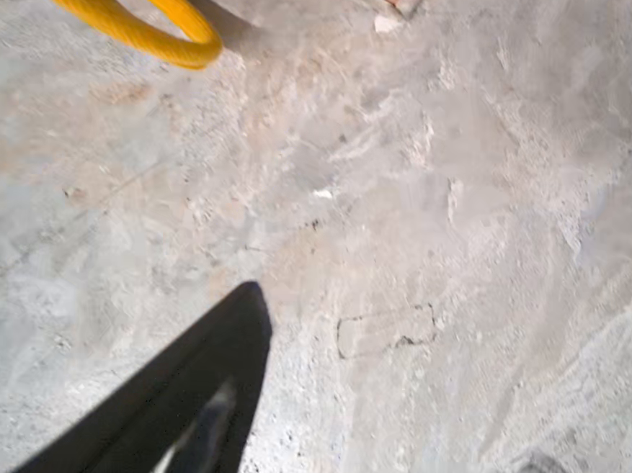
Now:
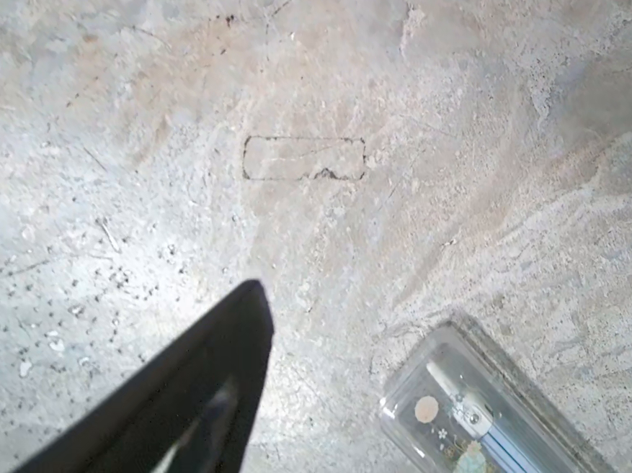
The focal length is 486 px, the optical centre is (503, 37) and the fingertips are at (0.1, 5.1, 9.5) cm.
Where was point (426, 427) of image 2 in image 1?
out of view
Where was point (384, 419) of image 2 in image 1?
out of view
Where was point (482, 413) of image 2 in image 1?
out of view
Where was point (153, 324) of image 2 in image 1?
out of view
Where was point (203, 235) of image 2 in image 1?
[313, 417]
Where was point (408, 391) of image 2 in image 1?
out of view
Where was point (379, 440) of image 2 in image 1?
out of view
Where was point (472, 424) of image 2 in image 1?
out of view
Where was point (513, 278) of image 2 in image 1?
[580, 411]
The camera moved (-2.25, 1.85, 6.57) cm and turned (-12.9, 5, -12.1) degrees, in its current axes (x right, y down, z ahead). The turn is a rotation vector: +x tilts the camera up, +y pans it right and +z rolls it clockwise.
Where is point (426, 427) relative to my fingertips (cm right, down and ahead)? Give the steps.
Match in image 1: out of view, so can't triangulate
Estimated depth ~ 22.4 cm
Right of the camera ~ -3.6 cm
Down from the camera ~ 16.8 cm
Offset = (right, down, depth) - fingertips = (-3.6, 16.8, 22.4) - (0.1, 5.1, 9.5) = (-3.7, 11.7, 12.9) cm
Between the fingers? no
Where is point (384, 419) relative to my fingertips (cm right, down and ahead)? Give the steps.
Match in image 1: out of view, so can't triangulate
Estimated depth ~ 22.3 cm
Right of the camera ~ -5.5 cm
Down from the camera ~ 16.4 cm
Offset = (right, down, depth) - fingertips = (-5.5, 16.4, 22.3) - (0.1, 5.1, 9.5) = (-5.6, 11.3, 12.8) cm
Between the fingers? no
